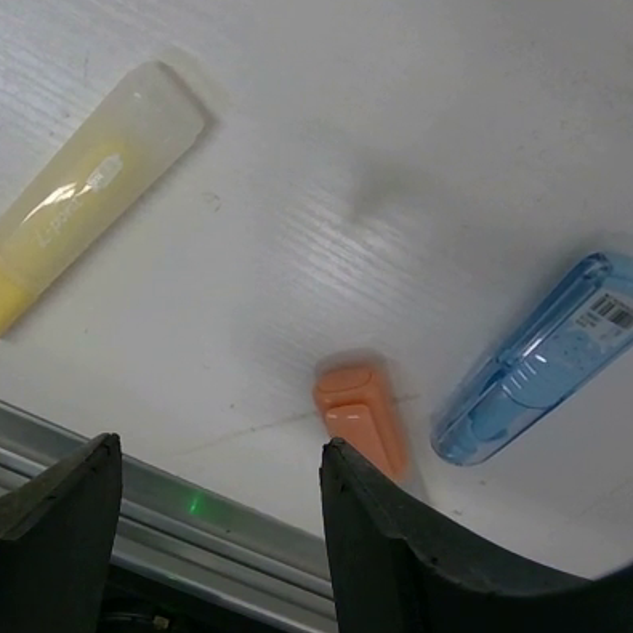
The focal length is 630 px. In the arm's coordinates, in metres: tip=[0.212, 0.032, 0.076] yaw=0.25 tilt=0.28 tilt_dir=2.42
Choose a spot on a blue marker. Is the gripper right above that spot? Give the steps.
Blue marker: at (608, 302)
Where the gripper would land: (260, 305)
Offset right in the picture ~ 0.096 m
Offset up in the picture ~ 0.019 m
Picture right, in the arm's axes = (cos(yaw), sin(yaw)) = (cos(0.25), sin(0.25)) = (0.969, 0.247)
Picture up, in the arm's axes = (-sin(yaw), cos(yaw)) = (-0.247, 0.969)
Move = offset right * picture right + offset up * picture up = 0.096 * (0.969, 0.247) + 0.019 * (-0.247, 0.969) = (0.088, 0.042) m
Target = tip + move = (0.212, 0.032) + (0.088, 0.042) = (0.300, 0.074) m
Distance to move = sqrt(0.088**2 + 0.042**2) = 0.098 m
Lined up (within 0.02 m)? 0.098 >= 0.02, so no
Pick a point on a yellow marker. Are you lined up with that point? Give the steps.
Yellow marker: at (149, 120)
Where the gripper would land: (260, 305)
Offset right in the picture ~ -0.030 m
Offset up in the picture ~ 0.058 m
Picture right, in the arm's axes = (cos(yaw), sin(yaw)) = (cos(0.25), sin(0.25)) = (0.969, 0.247)
Picture up, in the arm's axes = (-sin(yaw), cos(yaw)) = (-0.247, 0.969)
Move = offset right * picture right + offset up * picture up = -0.030 * (0.969, 0.247) + 0.058 * (-0.247, 0.969) = (-0.043, 0.049) m
Target = tip + move = (0.212, 0.032) + (-0.043, 0.049) = (0.169, 0.081) m
Distance to move = sqrt((-0.043)**2 + 0.049**2) = 0.065 m
Lined up (within 0.02 m)? 0.065 >= 0.02, so no
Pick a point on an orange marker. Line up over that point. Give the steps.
Orange marker: at (351, 396)
Where the gripper would land: (260, 305)
Offset right in the picture ~ 0.031 m
Offset up in the picture ~ -0.023 m
Picture right, in the arm's axes = (cos(yaw), sin(yaw)) = (cos(0.25), sin(0.25)) = (0.969, 0.247)
Picture up, in the arm's axes = (-sin(yaw), cos(yaw)) = (-0.247, 0.969)
Move = offset right * picture right + offset up * picture up = 0.031 * (0.969, 0.247) + (-0.023) * (-0.247, 0.969) = (0.036, -0.015) m
Target = tip + move = (0.212, 0.032) + (0.036, -0.015) = (0.248, 0.017) m
Distance to move = sqrt(0.036**2 + (-0.015)**2) = 0.039 m
Already lined up (within 0.02 m)? 0.039 >= 0.02, so no
